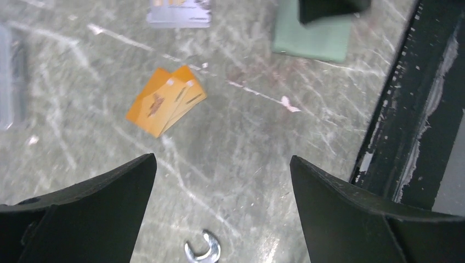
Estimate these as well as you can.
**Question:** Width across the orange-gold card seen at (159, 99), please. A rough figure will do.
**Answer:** 0.05 m

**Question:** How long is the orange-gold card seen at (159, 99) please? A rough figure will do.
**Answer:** 0.08 m

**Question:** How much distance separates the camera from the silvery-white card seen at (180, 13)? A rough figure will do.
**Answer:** 0.34 m

